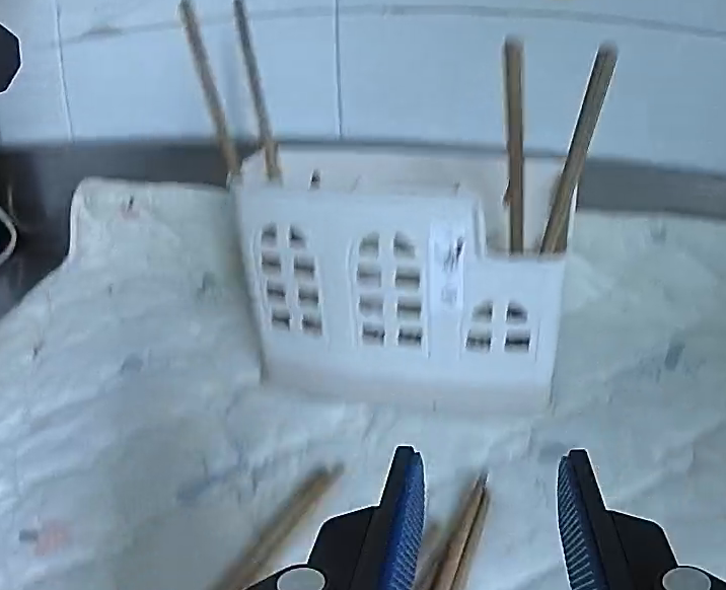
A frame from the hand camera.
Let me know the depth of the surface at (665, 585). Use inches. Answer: 2.7 inches.
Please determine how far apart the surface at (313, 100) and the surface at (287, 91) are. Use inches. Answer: 1.0 inches.
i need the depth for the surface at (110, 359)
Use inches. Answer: 18.0 inches.
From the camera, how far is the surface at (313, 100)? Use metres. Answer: 0.516 metres.
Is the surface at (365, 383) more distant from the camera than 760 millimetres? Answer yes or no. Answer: No.
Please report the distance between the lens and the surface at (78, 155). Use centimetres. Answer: 62.3 centimetres.
